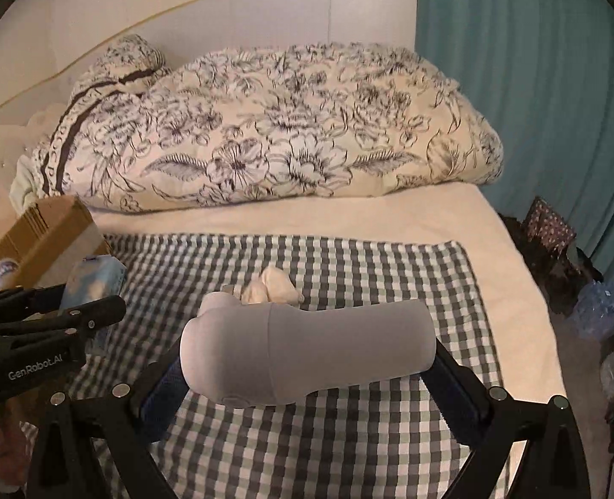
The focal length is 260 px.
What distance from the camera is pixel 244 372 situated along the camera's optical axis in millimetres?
79

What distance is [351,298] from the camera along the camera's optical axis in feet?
0.933

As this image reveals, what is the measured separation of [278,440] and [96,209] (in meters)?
0.654

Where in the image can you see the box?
(42, 234)

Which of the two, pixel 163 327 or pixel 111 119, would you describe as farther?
pixel 111 119

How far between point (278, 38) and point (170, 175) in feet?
2.709

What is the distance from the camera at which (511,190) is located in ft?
3.669

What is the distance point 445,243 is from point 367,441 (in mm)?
260

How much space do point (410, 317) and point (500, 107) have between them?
1.300 m

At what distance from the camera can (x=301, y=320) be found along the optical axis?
0.298ft

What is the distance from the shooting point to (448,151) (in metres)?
0.403

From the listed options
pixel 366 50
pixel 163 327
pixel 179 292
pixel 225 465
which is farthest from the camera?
pixel 366 50

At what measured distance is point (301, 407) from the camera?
20.5 cm

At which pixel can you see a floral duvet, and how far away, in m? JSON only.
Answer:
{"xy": [268, 136], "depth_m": 0.400}

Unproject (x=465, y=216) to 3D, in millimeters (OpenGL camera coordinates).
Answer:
(267, 58, -387)

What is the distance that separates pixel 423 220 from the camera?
0.383m

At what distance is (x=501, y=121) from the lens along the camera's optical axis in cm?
86.5

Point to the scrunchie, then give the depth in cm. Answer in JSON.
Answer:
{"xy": [274, 292], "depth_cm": 25.3}

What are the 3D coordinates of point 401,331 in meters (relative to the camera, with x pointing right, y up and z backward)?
(0.035, -0.030, -0.089)

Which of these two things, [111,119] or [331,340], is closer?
[331,340]

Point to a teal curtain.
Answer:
(544, 102)

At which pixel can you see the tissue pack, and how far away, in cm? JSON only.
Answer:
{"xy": [92, 282], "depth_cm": 14.2}
